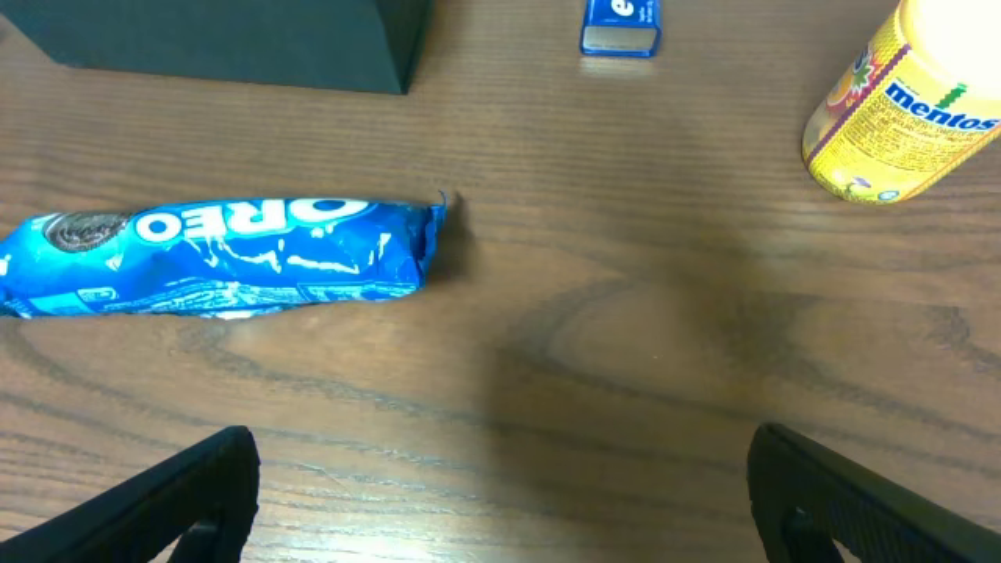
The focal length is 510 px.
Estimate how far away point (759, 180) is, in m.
0.234
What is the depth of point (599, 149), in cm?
24.5
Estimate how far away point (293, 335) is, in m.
0.216
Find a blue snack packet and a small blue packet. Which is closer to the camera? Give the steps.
Blue snack packet: pixel (238, 258), depth ≈ 18.3 cm
Small blue packet: pixel (620, 33), depth ≈ 25.2 cm
Depths: 18.3 < 25.2
Closer to the camera: blue snack packet
